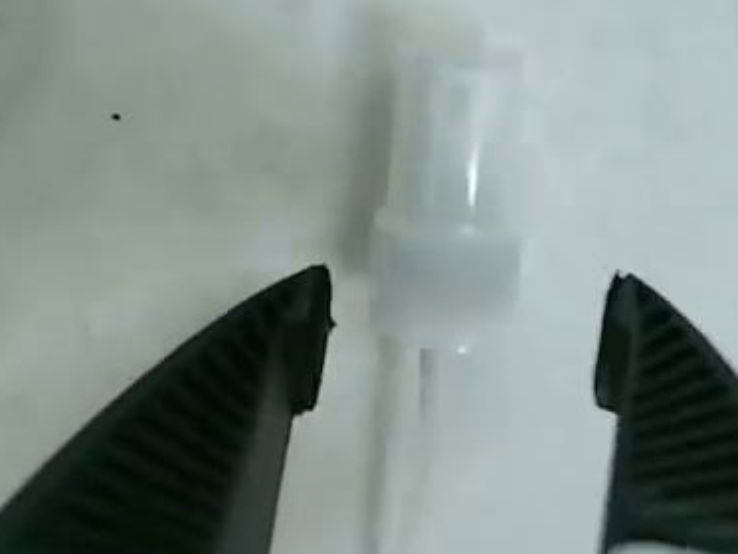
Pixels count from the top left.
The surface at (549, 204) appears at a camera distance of 0.15 meters.
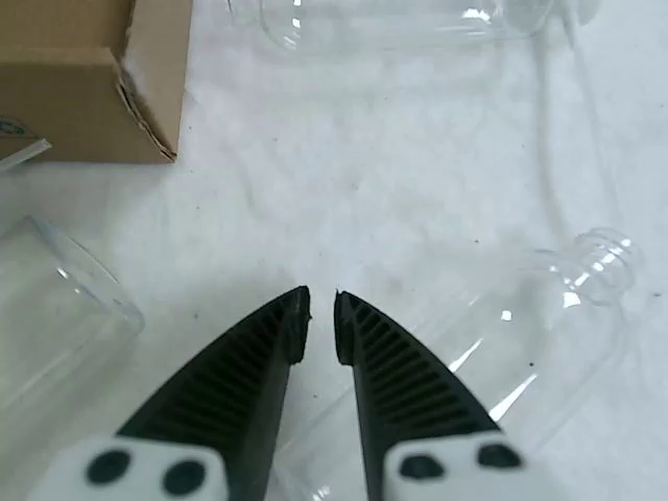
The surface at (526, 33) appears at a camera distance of 0.24 meters.
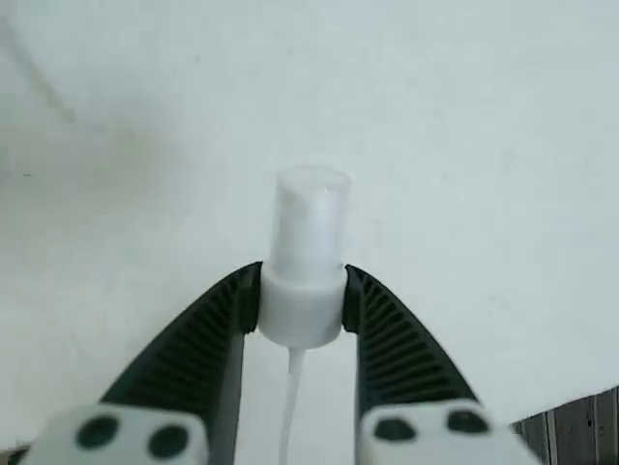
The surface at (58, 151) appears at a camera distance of 0.19 meters.
